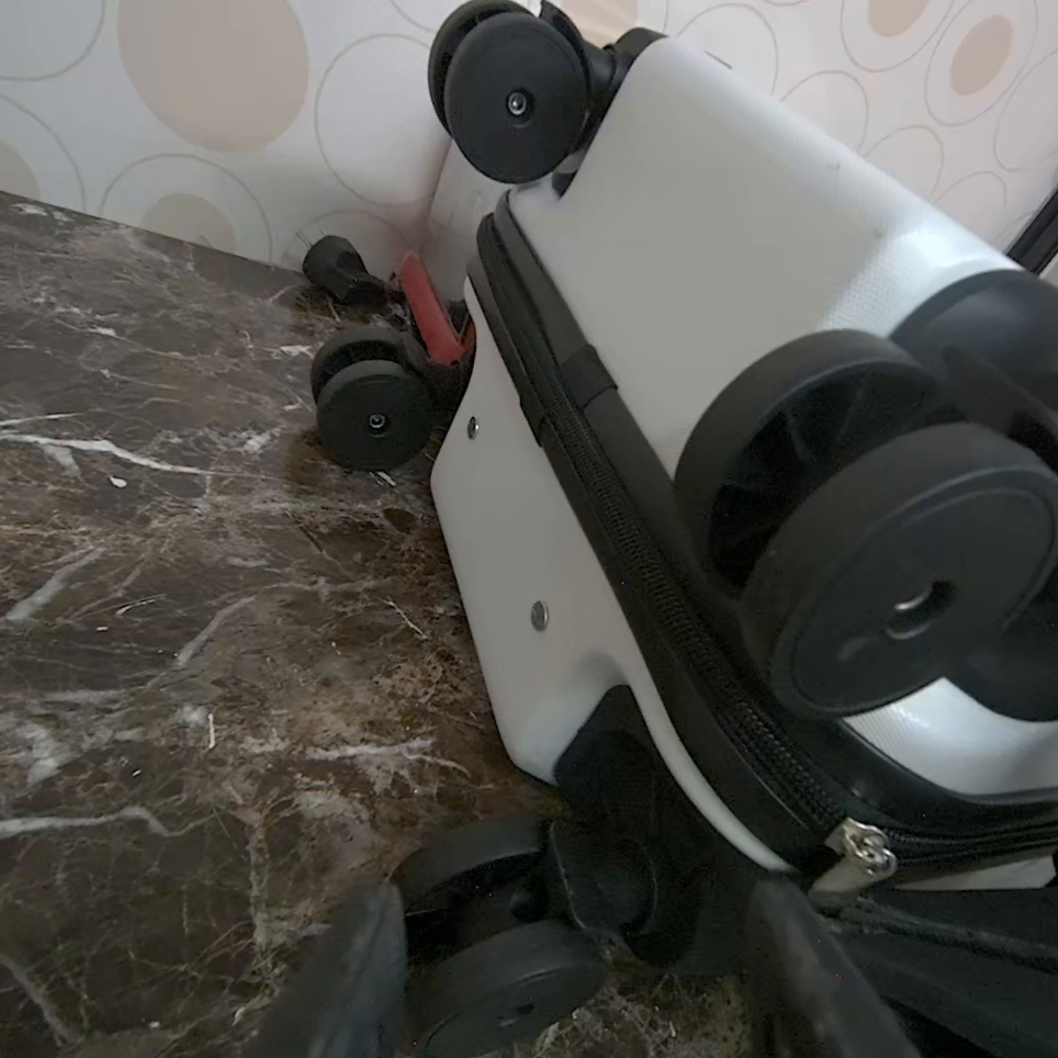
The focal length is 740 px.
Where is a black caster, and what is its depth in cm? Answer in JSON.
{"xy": [371, 386], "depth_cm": 34.0}
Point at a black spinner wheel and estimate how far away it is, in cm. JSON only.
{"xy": [517, 76], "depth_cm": 26.0}
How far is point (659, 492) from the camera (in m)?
0.20
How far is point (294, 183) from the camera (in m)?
0.51
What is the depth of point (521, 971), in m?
0.18
